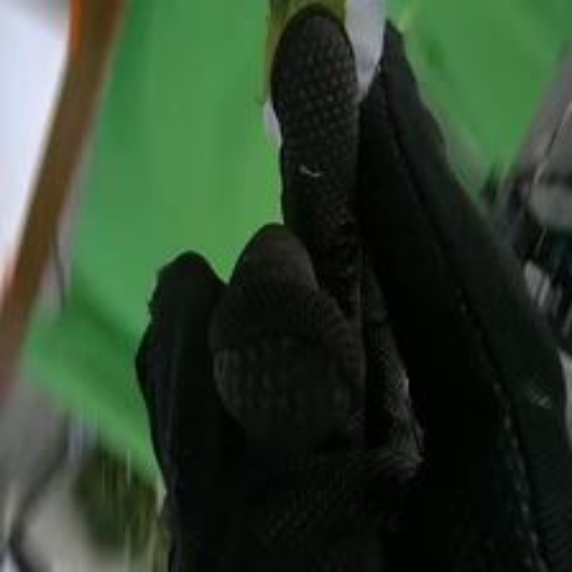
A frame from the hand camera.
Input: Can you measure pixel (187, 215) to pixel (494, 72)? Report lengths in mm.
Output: 1295 mm
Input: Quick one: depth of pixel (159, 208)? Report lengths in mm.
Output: 1134 mm
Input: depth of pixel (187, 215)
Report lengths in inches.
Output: 45 in
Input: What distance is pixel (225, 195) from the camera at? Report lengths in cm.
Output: 115 cm
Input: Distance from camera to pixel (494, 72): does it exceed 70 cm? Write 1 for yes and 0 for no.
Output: 1
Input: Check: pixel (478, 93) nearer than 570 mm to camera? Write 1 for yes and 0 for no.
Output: 0
